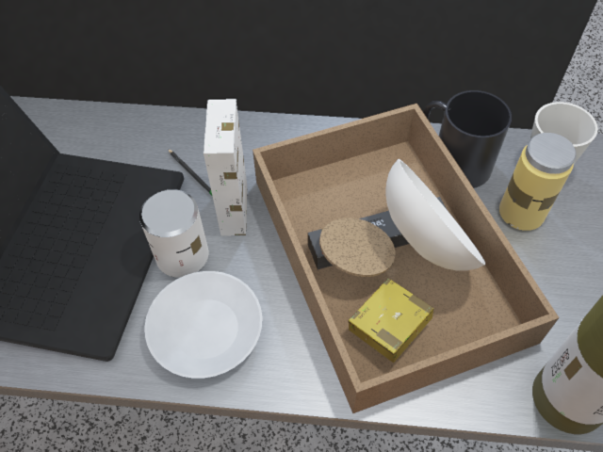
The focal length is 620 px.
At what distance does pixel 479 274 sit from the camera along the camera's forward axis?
0.853 meters

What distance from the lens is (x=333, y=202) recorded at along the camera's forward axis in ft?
3.032

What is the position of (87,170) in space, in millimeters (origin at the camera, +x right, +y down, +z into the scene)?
(-328, -84, 951)

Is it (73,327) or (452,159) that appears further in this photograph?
(452,159)

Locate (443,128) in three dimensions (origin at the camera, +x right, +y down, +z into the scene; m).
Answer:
(0.203, -0.139, 0.890)

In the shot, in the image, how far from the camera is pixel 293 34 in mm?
1248

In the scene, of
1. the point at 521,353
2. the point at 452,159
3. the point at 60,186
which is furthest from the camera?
the point at 60,186

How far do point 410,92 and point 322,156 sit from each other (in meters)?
0.483

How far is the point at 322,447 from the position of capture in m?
1.437

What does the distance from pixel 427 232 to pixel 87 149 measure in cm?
57.6

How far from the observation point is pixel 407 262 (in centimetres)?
86.5

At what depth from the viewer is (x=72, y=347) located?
0.788 metres

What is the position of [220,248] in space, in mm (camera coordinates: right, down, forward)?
(-116, 31, 885)

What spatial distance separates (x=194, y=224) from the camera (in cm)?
78.5

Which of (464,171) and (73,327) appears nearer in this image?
(73,327)

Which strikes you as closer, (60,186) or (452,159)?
(452,159)

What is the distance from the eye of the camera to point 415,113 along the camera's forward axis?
932 mm

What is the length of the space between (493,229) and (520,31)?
1.842 feet

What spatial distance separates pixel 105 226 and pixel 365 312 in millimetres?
394

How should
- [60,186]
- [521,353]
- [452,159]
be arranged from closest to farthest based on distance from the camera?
[521,353] → [452,159] → [60,186]

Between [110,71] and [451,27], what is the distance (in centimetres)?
73.6

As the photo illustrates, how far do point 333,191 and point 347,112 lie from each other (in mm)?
522

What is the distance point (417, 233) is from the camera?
2.379ft
